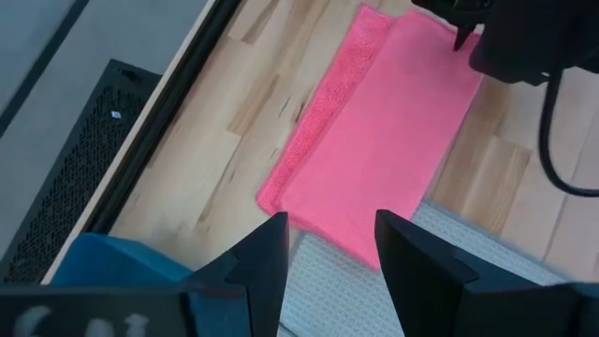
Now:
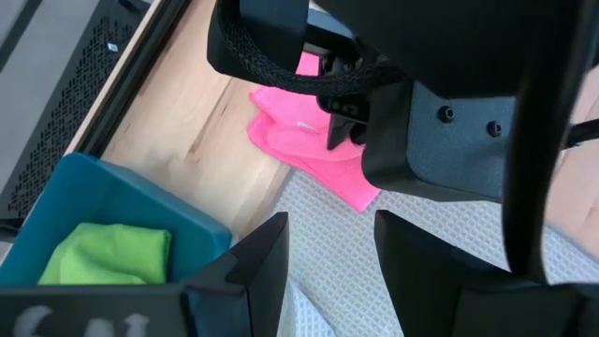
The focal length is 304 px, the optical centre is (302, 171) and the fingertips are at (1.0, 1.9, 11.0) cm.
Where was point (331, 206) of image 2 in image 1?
[343, 267]
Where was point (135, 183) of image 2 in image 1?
[144, 257]
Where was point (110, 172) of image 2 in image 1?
[120, 250]
